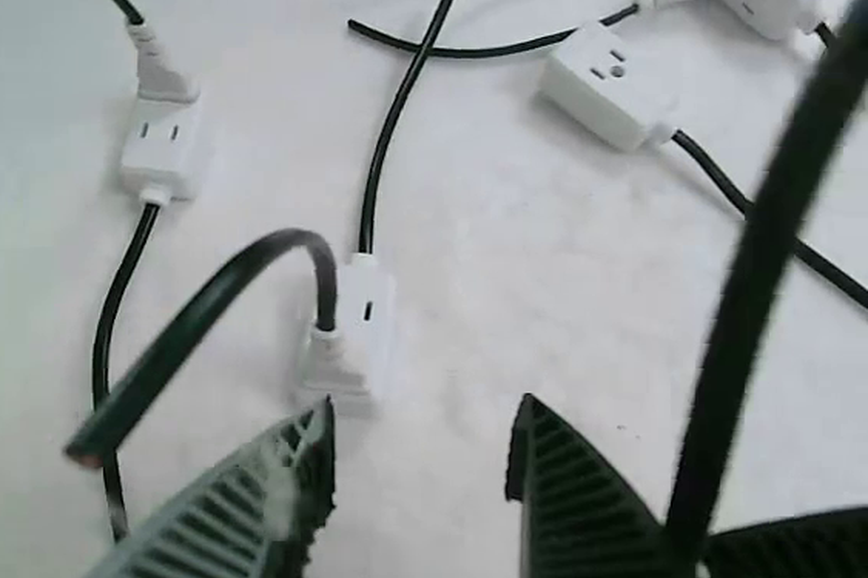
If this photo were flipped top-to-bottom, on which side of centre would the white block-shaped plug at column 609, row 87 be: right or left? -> right
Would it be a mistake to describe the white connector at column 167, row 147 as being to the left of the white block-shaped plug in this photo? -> no
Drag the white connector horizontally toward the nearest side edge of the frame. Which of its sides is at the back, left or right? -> right
